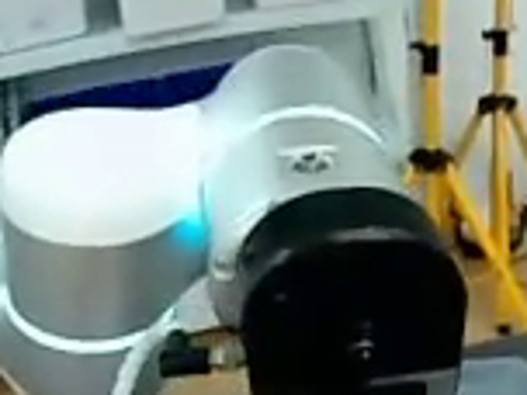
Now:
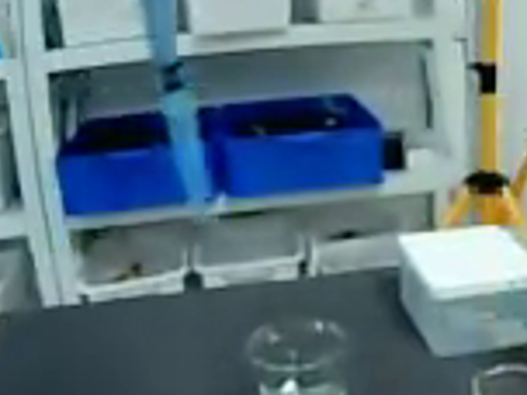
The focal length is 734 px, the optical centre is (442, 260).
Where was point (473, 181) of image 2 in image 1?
[416, 159]
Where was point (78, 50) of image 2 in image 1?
[11, 57]
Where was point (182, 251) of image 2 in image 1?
hidden
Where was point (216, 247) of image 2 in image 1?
hidden
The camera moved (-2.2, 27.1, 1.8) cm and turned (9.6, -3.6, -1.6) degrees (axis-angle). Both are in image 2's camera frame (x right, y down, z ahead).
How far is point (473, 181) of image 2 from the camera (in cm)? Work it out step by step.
In image 1: (416, 159)
Lens distortion: small
With the camera's turn undone = (416, 159) rotated by (-9.6, 3.6, 1.6) degrees = (463, 283)
Parallax in y = 283 - 181 = 102 px
Pixels from centre = 283 - 260 = 23 px
Depth = (focal length · move down - pixels from centre · move ahead) / parallax = (734 · 27.1 - 23 · 1.8) / 102 = (19891.4 - 41.4) / 102 = 19850 / 102 = 194.6 cm
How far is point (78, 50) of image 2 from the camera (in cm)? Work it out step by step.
In image 1: (11, 57)
Lens distortion: too large to triangulate
Estimated depth ≈ 161.4 cm
